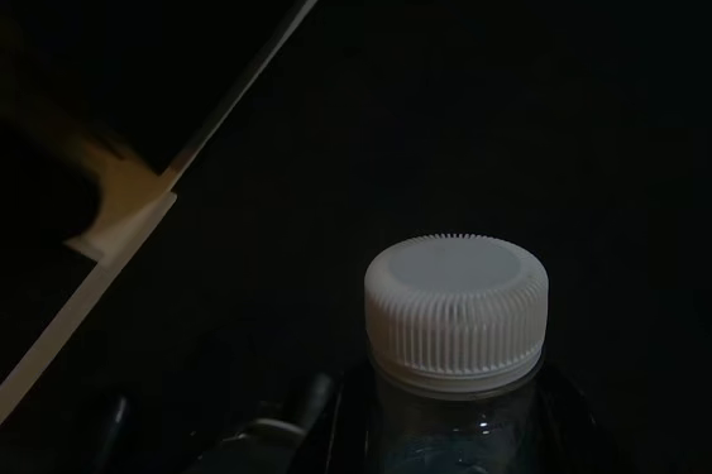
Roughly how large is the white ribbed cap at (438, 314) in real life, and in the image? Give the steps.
Real span ≈ 2.7 cm
Edge pixels: (366, 314), (546, 314)
Apparent span = 546 − 366 = 180 px
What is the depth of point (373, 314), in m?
0.074
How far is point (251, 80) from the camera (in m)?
0.621
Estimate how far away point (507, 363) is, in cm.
7.0
